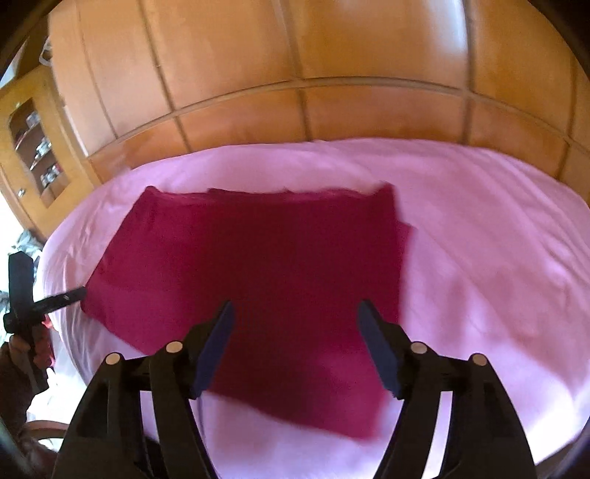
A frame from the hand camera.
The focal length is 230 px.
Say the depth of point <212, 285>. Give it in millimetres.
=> Somewhere near 223 millimetres.
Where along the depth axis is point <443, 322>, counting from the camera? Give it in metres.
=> About 0.161 metres.
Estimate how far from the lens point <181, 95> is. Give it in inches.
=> 18.1 inches or so.
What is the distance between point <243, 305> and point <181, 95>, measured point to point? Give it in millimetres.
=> Looks like 599 millimetres.
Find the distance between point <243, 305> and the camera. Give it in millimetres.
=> Somewhere near 204 millimetres.
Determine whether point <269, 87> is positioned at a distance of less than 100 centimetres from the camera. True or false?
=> true
